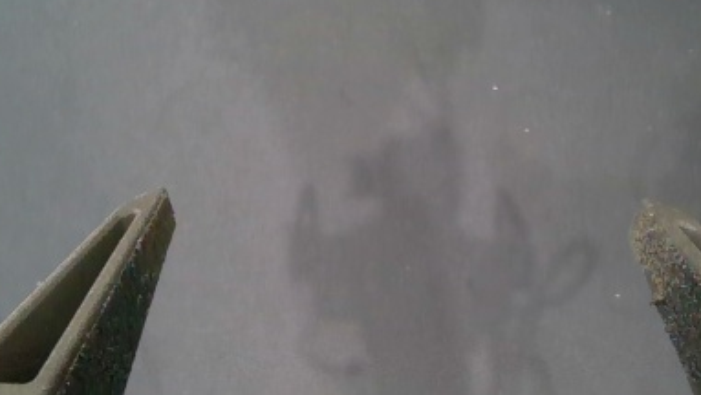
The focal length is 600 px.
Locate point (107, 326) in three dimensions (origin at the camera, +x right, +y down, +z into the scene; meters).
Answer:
(-0.037, 0.020, 0.089)

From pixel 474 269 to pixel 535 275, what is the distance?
0.110 feet

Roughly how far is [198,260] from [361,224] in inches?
3.86

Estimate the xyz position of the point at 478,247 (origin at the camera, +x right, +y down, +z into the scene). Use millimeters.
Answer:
(72, 28, 331)

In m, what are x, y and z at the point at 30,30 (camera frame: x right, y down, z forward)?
(-0.180, -0.094, 0.339)

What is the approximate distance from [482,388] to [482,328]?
1.44 inches

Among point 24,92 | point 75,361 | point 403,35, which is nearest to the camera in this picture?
point 75,361

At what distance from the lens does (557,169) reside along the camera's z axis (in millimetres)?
323

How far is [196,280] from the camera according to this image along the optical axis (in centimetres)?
34.8

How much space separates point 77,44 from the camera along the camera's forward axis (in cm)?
33.8

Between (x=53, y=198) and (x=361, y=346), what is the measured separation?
200mm

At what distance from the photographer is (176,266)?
34.8 cm

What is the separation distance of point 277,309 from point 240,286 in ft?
0.084

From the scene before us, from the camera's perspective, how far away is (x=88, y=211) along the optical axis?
1.141 ft

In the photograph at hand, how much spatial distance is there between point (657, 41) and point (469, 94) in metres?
0.100

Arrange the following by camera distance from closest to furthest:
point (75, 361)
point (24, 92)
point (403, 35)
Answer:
point (75, 361) < point (403, 35) < point (24, 92)

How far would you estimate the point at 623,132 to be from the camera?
0.318 m

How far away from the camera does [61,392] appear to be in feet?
0.243

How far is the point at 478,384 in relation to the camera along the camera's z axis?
0.339m

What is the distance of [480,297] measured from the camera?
334 mm

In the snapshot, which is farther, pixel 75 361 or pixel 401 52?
pixel 401 52

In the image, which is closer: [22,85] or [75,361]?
[75,361]
